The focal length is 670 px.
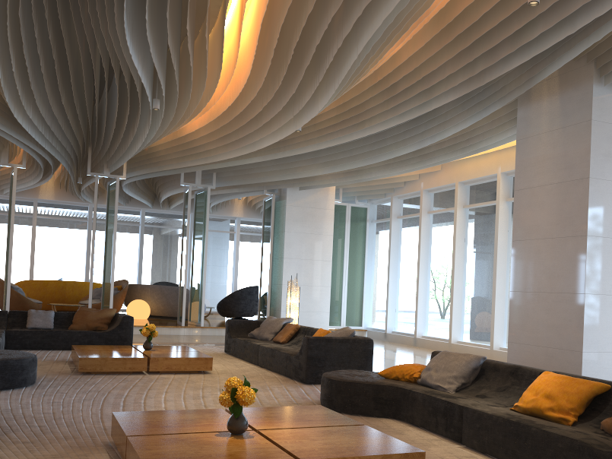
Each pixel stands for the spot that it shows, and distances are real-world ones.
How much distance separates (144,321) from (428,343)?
23.1 ft

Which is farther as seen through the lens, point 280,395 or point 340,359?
point 340,359

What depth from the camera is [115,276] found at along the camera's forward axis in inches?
865

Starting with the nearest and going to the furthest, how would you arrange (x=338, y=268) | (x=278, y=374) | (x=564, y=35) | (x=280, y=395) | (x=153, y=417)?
(x=153, y=417) < (x=564, y=35) < (x=280, y=395) < (x=278, y=374) < (x=338, y=268)

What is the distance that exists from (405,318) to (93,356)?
8880 millimetres

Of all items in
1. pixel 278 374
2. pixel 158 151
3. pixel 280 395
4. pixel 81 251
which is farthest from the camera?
pixel 81 251

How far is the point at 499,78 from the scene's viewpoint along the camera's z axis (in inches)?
314

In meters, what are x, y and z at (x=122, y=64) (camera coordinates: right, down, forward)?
(-2.16, -1.93, 8.27)

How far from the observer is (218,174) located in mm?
15932

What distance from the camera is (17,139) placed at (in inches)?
495

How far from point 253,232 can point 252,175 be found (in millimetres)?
8596

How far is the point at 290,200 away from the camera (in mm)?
16106

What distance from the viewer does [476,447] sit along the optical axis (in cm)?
479

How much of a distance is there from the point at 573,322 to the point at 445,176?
7.38 meters

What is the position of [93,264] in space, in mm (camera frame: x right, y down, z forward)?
(-4524, 751, 14675)

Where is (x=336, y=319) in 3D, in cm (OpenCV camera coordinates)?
(77, 227, 1688)

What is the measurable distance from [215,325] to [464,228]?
634cm

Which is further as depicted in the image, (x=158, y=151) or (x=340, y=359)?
(x=158, y=151)

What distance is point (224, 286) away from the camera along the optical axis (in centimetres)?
2325

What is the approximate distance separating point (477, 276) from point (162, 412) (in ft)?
31.1

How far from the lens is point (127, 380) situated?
782 cm

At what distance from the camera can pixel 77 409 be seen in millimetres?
5930

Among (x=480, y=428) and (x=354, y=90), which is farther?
(x=354, y=90)
